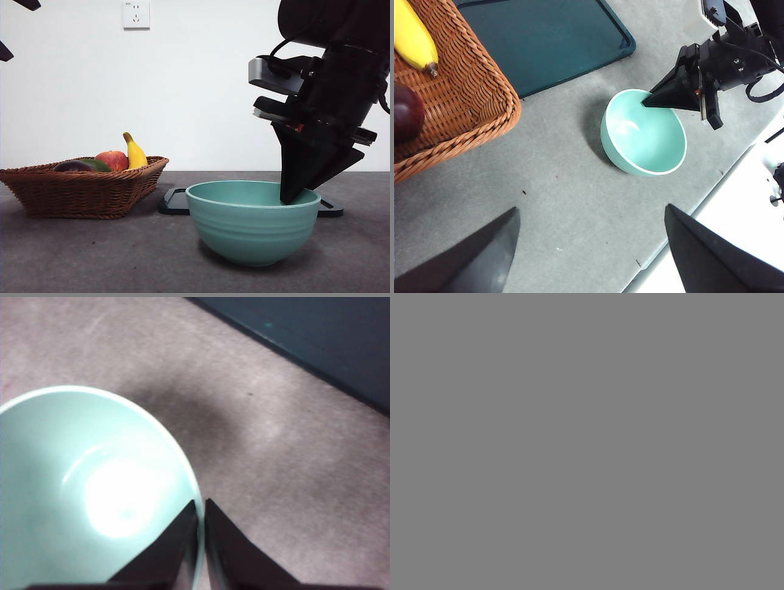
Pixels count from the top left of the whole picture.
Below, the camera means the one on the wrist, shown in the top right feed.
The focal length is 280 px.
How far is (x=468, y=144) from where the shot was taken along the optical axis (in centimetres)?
24.7

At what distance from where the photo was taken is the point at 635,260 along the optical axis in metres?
0.333

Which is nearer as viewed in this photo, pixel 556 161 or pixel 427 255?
pixel 427 255

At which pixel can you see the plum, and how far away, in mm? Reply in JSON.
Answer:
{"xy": [404, 113], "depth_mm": 236}

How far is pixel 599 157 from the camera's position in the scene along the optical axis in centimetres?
37.2

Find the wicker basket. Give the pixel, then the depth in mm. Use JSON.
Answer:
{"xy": [475, 92], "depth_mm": 302}

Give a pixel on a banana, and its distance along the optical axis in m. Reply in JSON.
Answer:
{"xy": [411, 33], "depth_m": 0.279}

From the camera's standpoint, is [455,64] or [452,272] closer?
[452,272]

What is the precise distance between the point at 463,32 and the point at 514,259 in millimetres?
240

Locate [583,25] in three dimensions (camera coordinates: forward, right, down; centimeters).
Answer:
(45.7, -1.7, -20.0)

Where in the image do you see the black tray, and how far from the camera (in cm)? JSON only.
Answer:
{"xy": [534, 37], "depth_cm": 40.4}

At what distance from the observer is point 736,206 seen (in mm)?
436

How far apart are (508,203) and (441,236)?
67mm

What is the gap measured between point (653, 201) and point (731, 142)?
21.9 cm

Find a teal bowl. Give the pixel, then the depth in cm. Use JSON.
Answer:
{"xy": [644, 133], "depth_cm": 40.9}

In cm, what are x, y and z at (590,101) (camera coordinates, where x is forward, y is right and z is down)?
(40.4, -0.5, -6.6)

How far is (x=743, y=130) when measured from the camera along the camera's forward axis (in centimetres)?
52.8

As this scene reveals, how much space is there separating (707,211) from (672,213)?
335mm

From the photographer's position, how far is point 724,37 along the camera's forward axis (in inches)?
12.17

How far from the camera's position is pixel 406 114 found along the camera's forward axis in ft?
0.777

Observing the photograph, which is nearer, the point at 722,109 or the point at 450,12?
the point at 450,12

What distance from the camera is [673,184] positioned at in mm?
406
